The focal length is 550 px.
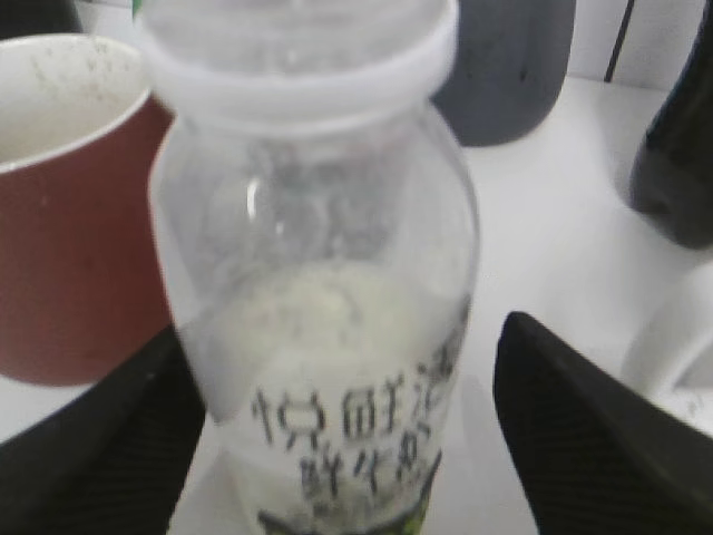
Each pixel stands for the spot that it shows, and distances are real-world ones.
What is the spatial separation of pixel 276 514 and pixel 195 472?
0.180ft

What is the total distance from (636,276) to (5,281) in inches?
8.16

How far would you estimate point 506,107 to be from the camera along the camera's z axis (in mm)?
257

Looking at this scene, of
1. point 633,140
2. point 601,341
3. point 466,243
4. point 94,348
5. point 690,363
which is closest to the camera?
point 690,363

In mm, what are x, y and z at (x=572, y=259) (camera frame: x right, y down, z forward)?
(84, 5, 217)

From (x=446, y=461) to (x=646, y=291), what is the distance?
0.105 metres

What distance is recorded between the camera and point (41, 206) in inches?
5.17

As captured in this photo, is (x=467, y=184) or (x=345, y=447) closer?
(x=345, y=447)

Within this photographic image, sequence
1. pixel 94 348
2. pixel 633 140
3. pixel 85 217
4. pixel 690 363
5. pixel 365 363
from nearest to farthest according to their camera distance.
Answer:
1. pixel 365 363
2. pixel 690 363
3. pixel 85 217
4. pixel 94 348
5. pixel 633 140

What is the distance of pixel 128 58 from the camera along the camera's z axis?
17.1 centimetres

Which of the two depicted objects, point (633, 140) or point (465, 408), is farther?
point (633, 140)

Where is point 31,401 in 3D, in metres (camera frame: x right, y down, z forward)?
(-0.101, 0.048, 0.170)

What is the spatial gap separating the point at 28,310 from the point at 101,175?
0.141 feet

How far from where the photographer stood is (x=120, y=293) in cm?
15.6

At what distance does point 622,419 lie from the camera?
8.1 centimetres

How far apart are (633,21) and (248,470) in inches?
12.23

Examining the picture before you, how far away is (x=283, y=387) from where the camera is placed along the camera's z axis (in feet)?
0.257

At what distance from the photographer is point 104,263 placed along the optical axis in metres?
0.147

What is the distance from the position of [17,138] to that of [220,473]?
0.424 feet

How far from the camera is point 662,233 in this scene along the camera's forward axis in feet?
0.743

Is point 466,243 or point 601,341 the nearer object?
point 601,341

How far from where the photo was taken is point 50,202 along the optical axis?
132mm

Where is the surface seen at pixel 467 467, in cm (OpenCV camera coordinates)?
(3.0, 6.2, 15.5)
